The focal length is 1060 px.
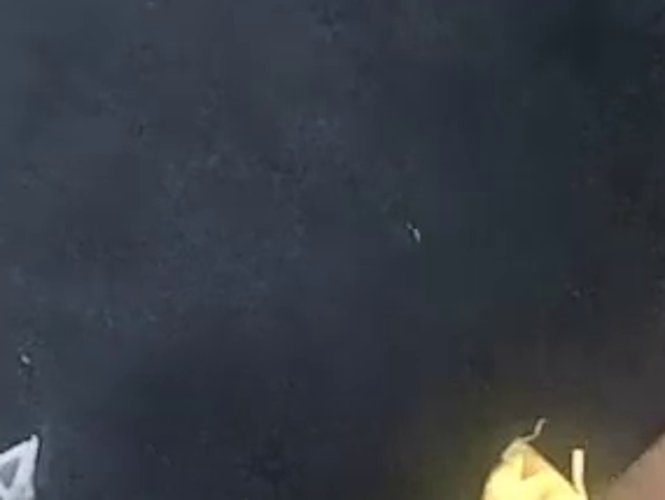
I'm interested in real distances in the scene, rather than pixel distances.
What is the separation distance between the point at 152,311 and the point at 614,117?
2.75 inches

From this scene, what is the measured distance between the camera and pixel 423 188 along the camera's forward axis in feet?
0.499

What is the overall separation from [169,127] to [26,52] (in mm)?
21

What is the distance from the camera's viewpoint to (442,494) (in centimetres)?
16.3

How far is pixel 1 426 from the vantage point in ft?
0.465

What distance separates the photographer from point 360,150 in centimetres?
14.8

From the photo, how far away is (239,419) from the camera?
0.152m

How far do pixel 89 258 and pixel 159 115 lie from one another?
21 mm

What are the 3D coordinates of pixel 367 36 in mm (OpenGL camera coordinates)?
(4, 28, -145)

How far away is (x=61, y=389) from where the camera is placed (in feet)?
0.470

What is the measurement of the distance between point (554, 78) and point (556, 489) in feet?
0.189

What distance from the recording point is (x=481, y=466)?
0.538 feet

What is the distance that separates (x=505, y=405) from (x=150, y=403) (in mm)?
53

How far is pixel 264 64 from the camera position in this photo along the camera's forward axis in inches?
5.60

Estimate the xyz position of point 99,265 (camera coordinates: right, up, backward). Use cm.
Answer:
(-3.1, -0.2, -14.1)

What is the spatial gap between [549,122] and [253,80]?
0.139ft

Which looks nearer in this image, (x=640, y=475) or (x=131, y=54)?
(x=131, y=54)

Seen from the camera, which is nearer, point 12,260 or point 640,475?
point 12,260

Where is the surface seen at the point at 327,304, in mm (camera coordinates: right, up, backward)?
(-1, -8, -152)

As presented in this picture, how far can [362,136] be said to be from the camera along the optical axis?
0.148 metres
